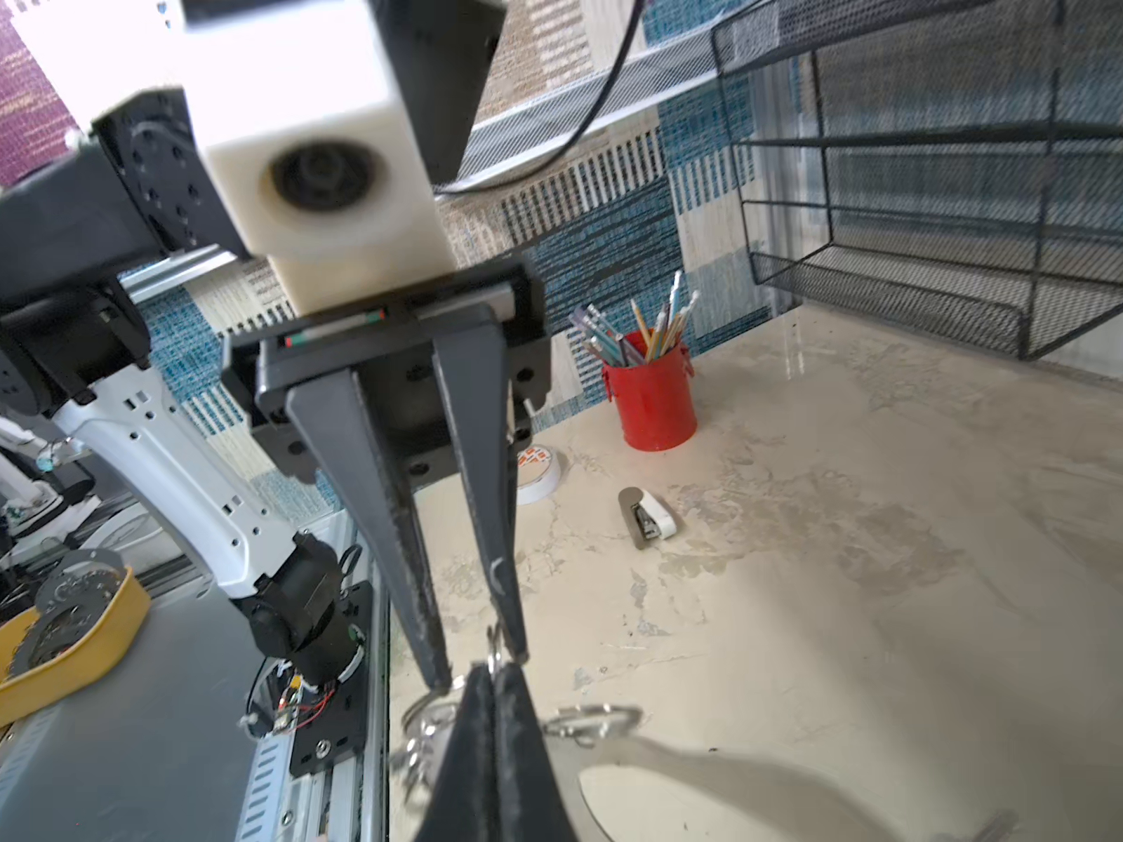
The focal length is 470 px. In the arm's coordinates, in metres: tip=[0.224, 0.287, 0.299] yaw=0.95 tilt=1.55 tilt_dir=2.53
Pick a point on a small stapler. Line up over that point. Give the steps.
Small stapler: at (648, 514)
Going straight down, the gripper lands: below the image
Error right in the image ≈ 0.066 m
Error up in the image ≈ 0.324 m
Image right, in the arm's axes = (cos(yaw), sin(yaw)) = (cos(0.95), sin(0.95)) = (0.582, 0.813)
Image up, in the arm's axes = (-sin(yaw), cos(yaw)) = (-0.813, 0.582)
Move = error right * image right + error up * image up = 0.066 * (0.582, 0.813) + 0.324 * (-0.813, 0.582) = (-0.225, 0.242) m
Target = tip + move = (0.224, 0.287) + (-0.225, 0.242) = (-0.001, 0.529) m
Length of the move = sqrt((-0.225)^2 + 0.242^2) = 0.330 m
Lined up to begin with (within 0.02 m)? 0.330 >= 0.02, so no
